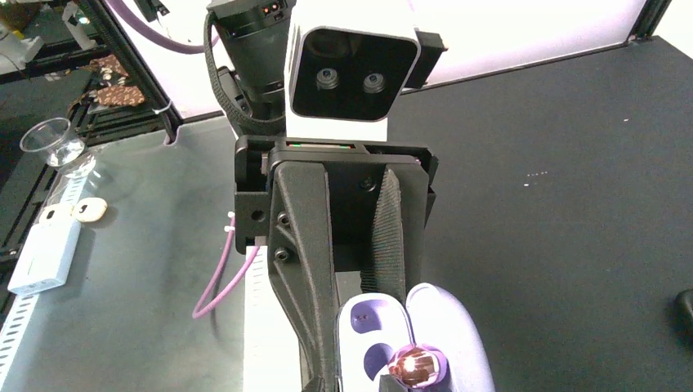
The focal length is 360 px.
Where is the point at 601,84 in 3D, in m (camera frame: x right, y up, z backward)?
(0.477, 0.208, -0.645)

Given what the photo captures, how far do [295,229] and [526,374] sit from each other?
0.377 meters

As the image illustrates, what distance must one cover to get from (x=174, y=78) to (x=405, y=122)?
18.07 inches

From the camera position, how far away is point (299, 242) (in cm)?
13.8

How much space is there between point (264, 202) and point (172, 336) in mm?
405

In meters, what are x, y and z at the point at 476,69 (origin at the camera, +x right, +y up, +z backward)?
(0.276, 0.262, -0.725)

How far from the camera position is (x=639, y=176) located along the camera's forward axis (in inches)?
20.27

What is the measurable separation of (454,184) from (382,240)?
0.425m

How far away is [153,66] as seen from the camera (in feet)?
2.178

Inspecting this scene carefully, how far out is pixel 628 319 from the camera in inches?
15.84

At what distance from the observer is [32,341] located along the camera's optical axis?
0.497 meters

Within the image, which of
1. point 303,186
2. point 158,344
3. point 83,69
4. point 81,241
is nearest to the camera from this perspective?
point 303,186

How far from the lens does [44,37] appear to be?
3.661ft

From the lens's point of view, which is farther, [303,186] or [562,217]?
[562,217]

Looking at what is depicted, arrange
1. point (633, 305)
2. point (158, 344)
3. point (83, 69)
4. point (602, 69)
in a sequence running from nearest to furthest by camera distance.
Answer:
point (633, 305) → point (158, 344) → point (602, 69) → point (83, 69)

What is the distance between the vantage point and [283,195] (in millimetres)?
144

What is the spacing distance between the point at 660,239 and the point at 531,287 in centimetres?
18.5

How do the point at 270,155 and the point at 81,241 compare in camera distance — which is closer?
the point at 270,155

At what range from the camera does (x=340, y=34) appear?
119mm

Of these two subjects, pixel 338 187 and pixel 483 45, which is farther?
pixel 483 45

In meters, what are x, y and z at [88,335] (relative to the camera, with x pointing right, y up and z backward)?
(-0.356, -0.194, -0.490)

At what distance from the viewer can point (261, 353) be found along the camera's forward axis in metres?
0.439

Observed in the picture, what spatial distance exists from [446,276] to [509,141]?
0.276 m
